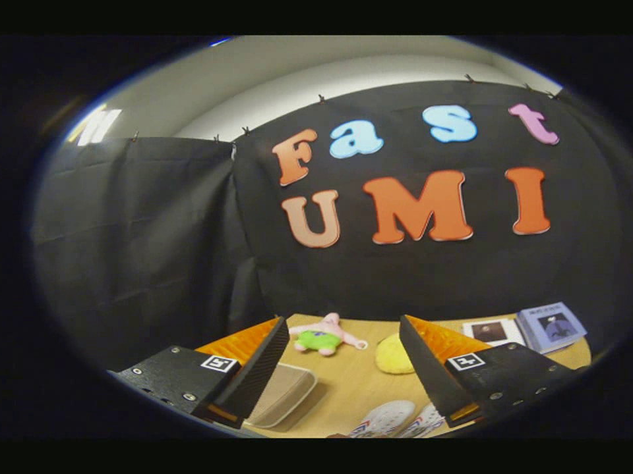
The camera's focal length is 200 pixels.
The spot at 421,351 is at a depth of 8.7 cm.
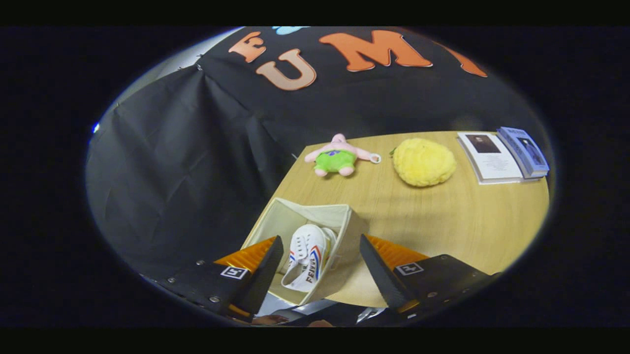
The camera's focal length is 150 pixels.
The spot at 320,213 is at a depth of 32.2 cm.
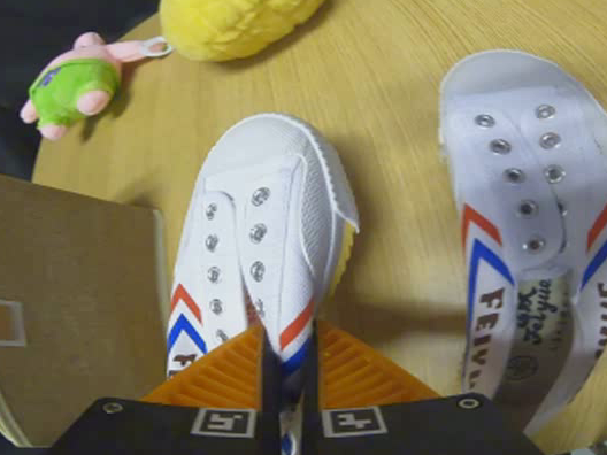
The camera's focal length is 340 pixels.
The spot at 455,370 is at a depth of 14.1 cm.
